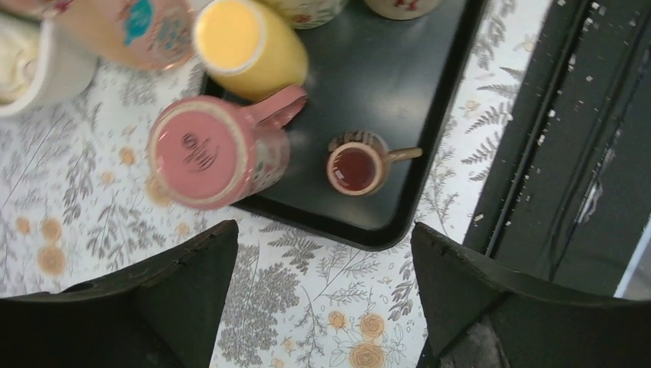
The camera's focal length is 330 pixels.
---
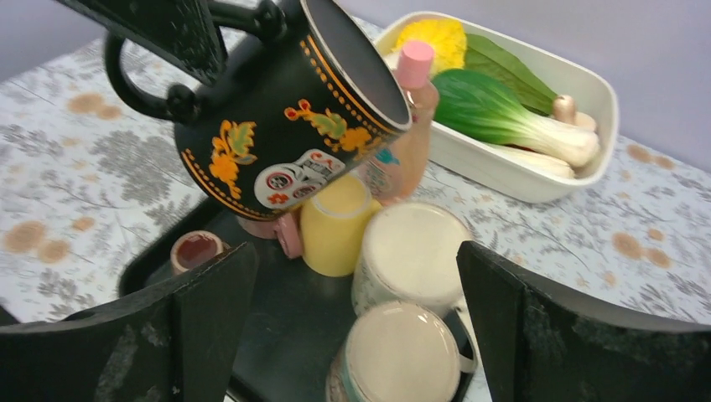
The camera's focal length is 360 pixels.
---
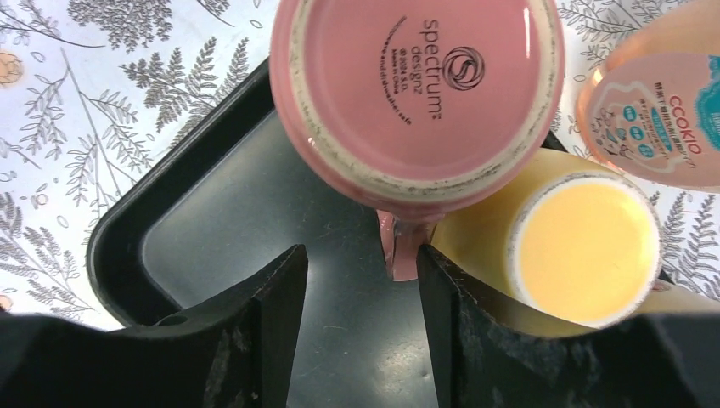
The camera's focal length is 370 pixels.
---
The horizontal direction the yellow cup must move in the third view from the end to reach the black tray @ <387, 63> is right.
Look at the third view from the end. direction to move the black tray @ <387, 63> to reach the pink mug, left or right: left
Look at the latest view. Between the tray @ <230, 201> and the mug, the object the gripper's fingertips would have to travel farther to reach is the tray.
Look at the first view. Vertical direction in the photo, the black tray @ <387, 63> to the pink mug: down.
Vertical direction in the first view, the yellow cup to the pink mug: down.
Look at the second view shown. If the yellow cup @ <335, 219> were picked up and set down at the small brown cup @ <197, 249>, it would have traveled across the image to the left.
